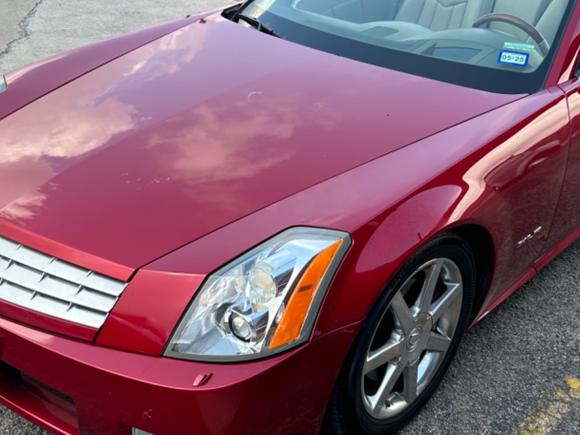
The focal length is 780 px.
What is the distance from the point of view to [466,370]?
106 inches

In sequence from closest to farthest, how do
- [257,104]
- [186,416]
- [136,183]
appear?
[186,416], [136,183], [257,104]

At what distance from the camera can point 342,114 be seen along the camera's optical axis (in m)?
2.41

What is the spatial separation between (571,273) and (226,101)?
69.0 inches

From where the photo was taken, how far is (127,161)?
2.20 m

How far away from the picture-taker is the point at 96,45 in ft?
9.99

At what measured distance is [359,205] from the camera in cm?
199

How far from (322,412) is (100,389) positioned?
558mm

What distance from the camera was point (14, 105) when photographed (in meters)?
2.59

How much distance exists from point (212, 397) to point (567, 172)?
1576 millimetres

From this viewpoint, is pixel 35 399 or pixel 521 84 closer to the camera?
pixel 35 399

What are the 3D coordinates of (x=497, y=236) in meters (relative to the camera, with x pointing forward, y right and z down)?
(2.39, 0.64, 0.06)

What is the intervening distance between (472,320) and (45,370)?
1384 millimetres

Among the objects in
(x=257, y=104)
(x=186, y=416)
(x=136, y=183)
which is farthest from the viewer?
(x=257, y=104)

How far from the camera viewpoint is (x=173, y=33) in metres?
3.13

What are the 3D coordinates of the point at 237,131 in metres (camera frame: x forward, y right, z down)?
(2.35, -0.16, -0.26)

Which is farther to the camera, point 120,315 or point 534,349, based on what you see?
point 534,349

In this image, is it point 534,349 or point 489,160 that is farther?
point 534,349

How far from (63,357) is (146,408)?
23 cm

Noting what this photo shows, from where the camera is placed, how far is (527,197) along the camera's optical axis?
2.48 m

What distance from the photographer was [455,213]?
214 centimetres

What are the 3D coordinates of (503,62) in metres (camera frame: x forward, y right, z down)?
(2.72, 0.75, -0.54)

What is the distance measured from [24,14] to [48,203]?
17.0ft
